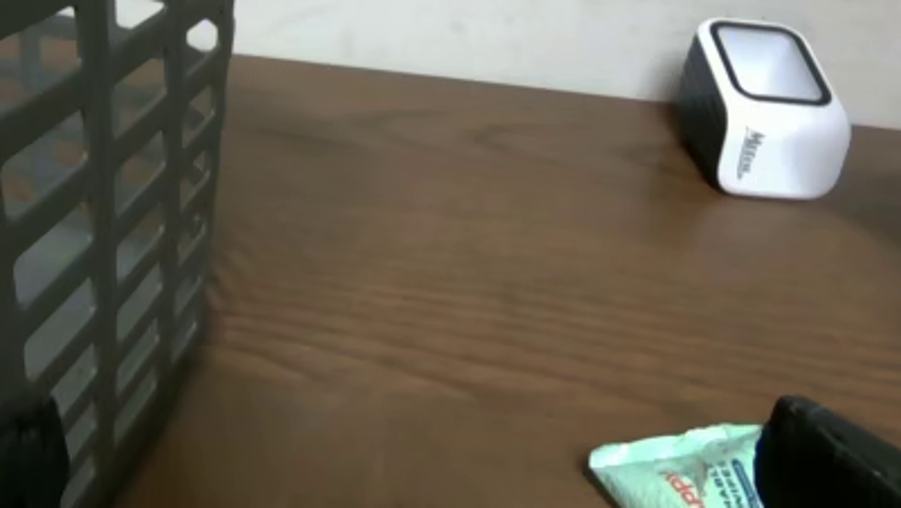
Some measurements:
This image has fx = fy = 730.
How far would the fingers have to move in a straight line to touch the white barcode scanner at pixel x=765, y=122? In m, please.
0.445
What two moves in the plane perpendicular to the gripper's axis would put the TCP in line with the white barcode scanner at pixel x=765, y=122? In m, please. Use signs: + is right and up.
[+0.232, -0.102]
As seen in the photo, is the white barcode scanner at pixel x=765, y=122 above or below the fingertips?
above
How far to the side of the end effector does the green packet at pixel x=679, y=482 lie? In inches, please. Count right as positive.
+4.0
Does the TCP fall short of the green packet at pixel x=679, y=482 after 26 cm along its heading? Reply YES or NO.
NO
